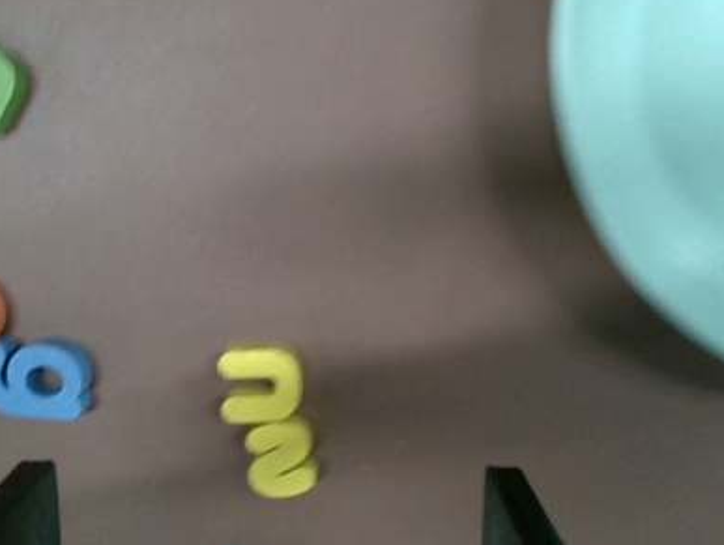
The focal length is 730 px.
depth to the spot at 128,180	21.6 centimeters
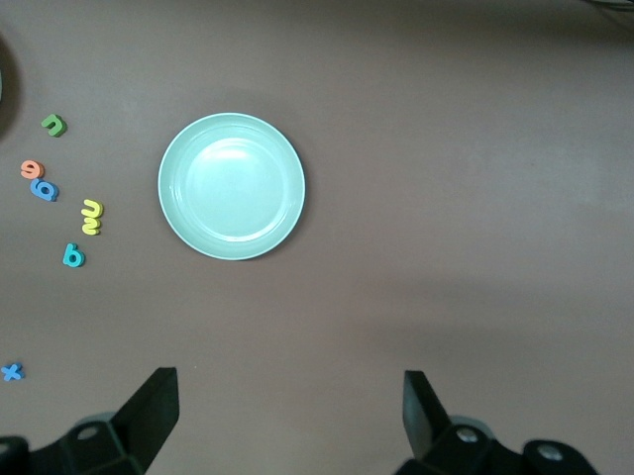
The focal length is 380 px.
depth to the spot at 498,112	53.8 centimeters
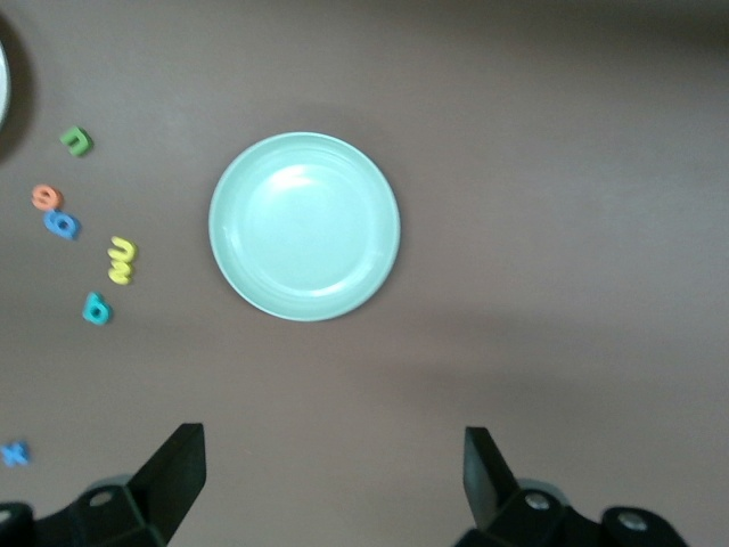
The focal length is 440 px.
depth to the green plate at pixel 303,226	48.5 centimeters
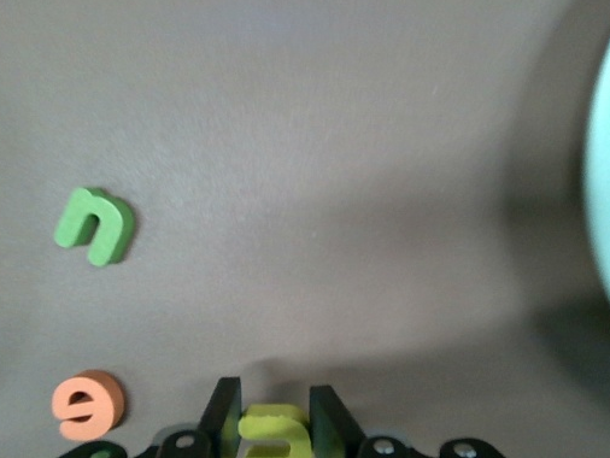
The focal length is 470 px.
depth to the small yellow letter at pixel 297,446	15.6 centimeters
